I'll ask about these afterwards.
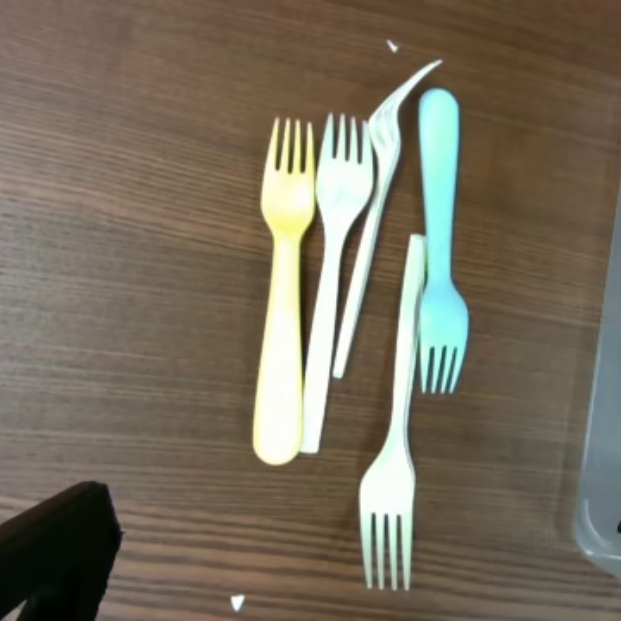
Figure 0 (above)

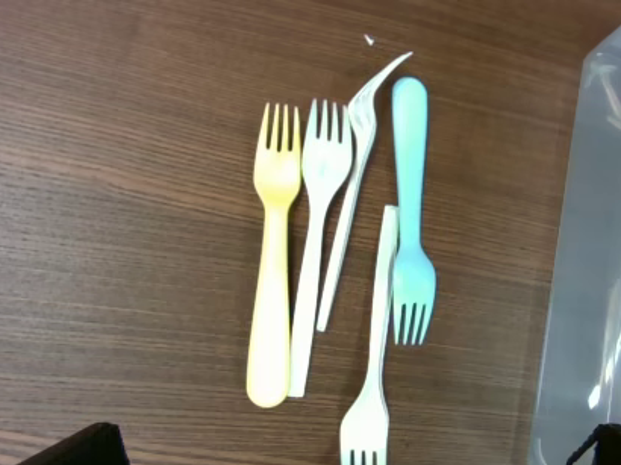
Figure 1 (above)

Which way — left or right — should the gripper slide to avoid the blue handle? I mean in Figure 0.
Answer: Left
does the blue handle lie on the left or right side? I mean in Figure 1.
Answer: Right
